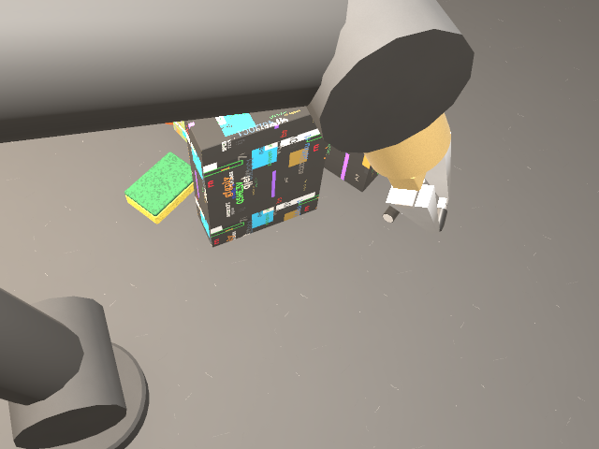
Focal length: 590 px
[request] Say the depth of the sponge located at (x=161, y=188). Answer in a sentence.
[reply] The depth is 0.849 m.
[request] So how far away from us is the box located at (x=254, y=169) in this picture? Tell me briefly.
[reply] Maybe 0.723 m.
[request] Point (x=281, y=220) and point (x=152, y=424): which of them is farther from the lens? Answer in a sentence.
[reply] Point (x=281, y=220) is the more distant one.
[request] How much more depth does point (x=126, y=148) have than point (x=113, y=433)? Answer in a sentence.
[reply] That's about 0.253 m.
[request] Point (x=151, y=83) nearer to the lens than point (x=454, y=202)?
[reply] Yes
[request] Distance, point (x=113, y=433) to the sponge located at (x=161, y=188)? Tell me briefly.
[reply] Looks like 0.345 m.
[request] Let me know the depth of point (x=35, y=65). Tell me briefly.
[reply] Depth: 0.269 m.
